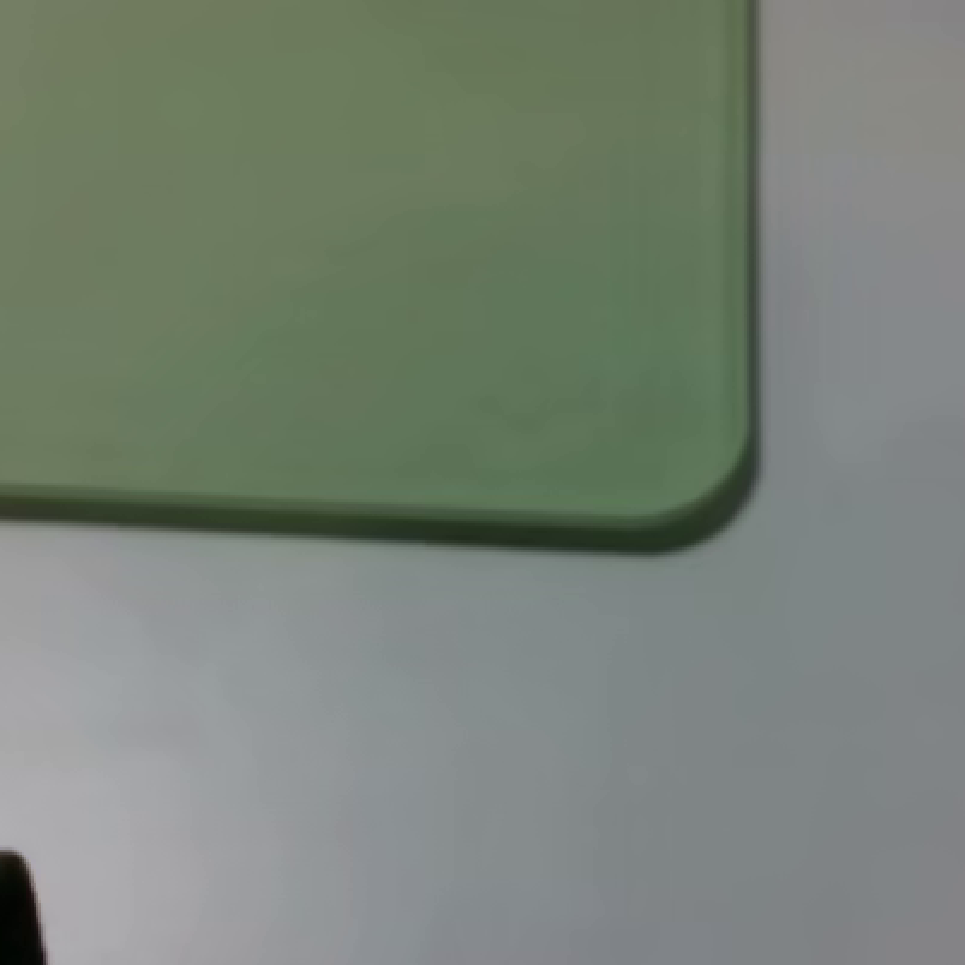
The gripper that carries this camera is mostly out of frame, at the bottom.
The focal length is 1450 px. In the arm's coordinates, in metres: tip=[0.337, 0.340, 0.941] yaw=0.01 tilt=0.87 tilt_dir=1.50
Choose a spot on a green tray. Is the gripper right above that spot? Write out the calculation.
Green tray: pixel (294, 265)
Going straight down, the gripper lands: below the picture
Error right in the picture ≈ -0.063 m
Error up in the picture ≈ 0.225 m
Picture right, in the arm's axes = (cos(yaw), sin(yaw)) = (cos(0.01), sin(0.01)) = (1.000, 0.010)
Picture up, in the arm's axes = (-sin(yaw), cos(yaw)) = (-0.010, 1.000)
Move = error right × picture right + error up × picture up = -0.063 × (1.000, 0.010) + 0.225 × (-0.010, 1.000) = (-0.065, 0.224) m
Goal = tip + move = (0.337, 0.340) + (-0.065, 0.224) = (0.272, 0.564) m
Length of the move = √((-0.065)² + 0.224²) = 0.233 m
Lined up (within 0.02 m)? 0.233 ≥ 0.02, so no
